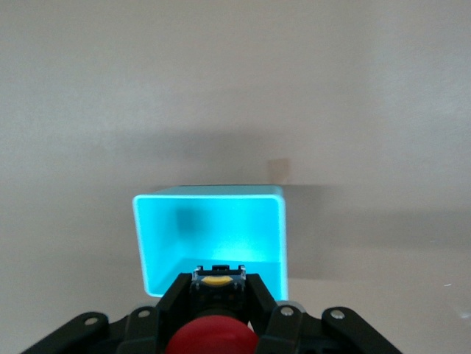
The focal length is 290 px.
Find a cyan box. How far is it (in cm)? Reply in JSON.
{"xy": [210, 233], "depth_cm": 33.6}
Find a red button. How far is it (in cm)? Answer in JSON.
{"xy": [211, 335], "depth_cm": 10.2}
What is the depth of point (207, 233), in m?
0.336
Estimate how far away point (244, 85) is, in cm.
29.3
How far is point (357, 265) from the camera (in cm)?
30.7
